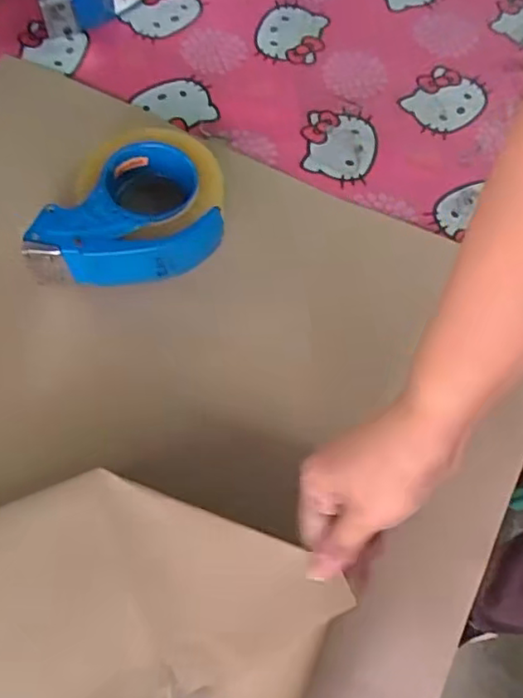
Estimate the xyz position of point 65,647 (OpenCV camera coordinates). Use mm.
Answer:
(-121, 183, 382)

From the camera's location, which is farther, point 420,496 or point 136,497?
point 136,497

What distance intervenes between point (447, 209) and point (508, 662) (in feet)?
2.951

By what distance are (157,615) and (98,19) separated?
576mm

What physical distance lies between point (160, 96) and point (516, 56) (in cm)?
37.7

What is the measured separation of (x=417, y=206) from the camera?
0.573 meters

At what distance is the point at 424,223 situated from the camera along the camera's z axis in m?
0.564

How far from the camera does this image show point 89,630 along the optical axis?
1.264ft

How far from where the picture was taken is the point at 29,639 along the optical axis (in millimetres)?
383

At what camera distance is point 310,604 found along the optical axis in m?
0.381

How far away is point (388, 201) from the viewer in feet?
1.875

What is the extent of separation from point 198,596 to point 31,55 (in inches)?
21.52

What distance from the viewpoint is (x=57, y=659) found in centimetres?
37.9

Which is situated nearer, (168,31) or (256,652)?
(256,652)

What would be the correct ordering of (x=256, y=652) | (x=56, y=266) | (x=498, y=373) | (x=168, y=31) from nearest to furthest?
(x=498, y=373), (x=256, y=652), (x=56, y=266), (x=168, y=31)

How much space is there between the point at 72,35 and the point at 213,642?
58.8cm

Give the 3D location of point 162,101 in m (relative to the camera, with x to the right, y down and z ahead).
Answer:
(-0.098, -0.246, 0.604)

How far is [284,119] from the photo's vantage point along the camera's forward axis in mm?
603

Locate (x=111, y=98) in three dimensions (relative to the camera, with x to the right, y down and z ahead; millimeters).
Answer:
(-149, -249, 602)

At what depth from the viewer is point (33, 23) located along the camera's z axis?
632 mm

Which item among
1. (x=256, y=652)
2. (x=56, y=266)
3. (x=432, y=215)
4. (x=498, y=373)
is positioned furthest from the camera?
(x=432, y=215)

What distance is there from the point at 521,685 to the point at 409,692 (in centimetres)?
81.3

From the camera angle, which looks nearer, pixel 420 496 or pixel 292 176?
pixel 420 496
